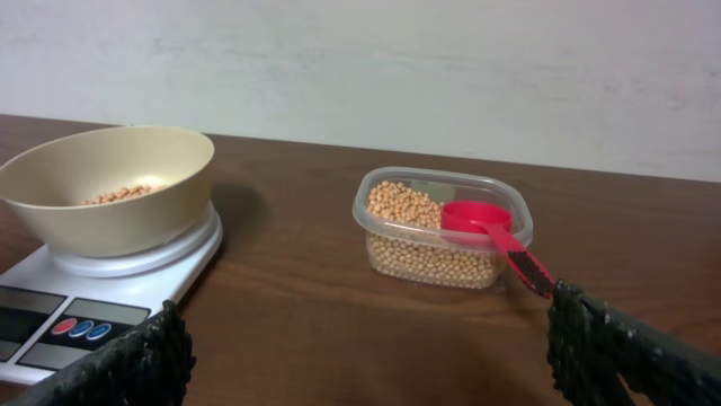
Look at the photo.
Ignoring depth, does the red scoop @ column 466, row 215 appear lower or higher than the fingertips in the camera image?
In the camera image, the red scoop @ column 466, row 215 appears higher than the fingertips.
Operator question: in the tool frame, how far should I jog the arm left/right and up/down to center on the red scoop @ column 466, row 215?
The alignment correction needed for the red scoop @ column 466, row 215 in the end effector's frame is 10.6 cm to the right and 9.0 cm down.
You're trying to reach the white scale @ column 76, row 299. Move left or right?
left
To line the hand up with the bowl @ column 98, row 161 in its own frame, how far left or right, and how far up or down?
In the gripper's frame, pointing the fingers straight at the bowl @ column 98, row 161 calls for a shift of 27.1 cm to the left and 4.8 cm down.
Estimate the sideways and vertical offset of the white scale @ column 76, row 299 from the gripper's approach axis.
The gripper should go 22.3 cm to the left and 11.8 cm down.
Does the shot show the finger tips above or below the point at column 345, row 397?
In the shot, the finger tips are above the point at column 345, row 397.
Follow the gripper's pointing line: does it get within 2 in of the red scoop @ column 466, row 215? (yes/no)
no
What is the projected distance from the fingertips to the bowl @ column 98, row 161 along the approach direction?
The bowl @ column 98, row 161: 28.7 cm.
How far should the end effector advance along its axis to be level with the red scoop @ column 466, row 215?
24.8 cm or so.
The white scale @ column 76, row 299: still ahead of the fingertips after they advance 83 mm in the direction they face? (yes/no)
yes
